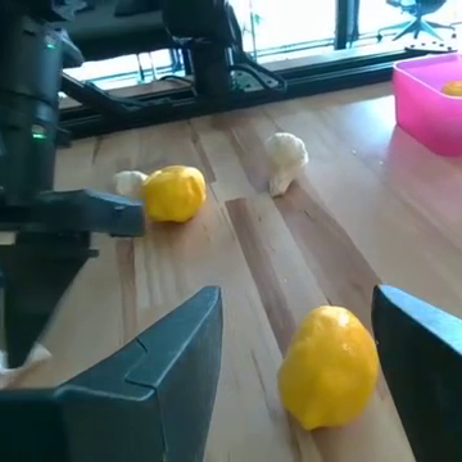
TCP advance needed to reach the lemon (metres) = 0.07
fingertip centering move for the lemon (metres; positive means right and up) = [0.02, -0.08]
